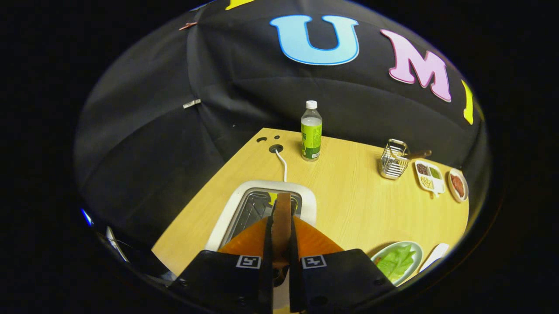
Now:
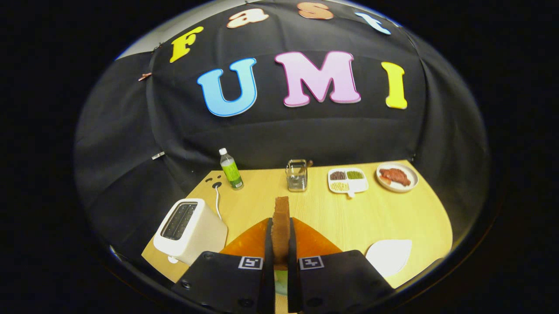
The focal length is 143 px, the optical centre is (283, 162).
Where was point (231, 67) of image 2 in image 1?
[325, 18]
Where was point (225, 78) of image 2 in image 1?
[315, 25]
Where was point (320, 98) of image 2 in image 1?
[423, 84]
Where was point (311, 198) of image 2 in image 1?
[402, 189]
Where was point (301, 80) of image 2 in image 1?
[409, 60]
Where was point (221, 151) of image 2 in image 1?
[309, 103]
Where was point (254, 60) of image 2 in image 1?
[356, 22]
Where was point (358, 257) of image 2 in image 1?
on the gripper
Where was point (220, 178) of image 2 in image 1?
[279, 139]
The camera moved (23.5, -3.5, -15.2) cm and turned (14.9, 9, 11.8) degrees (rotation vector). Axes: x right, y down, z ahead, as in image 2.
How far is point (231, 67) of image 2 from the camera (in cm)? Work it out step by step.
In image 1: (325, 18)
Lens distortion: too large to triangulate
Estimated depth ~ 50.4 cm
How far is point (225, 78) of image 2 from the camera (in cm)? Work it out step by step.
In image 1: (315, 25)
Lens distortion: too large to triangulate
Estimated depth ~ 53.6 cm
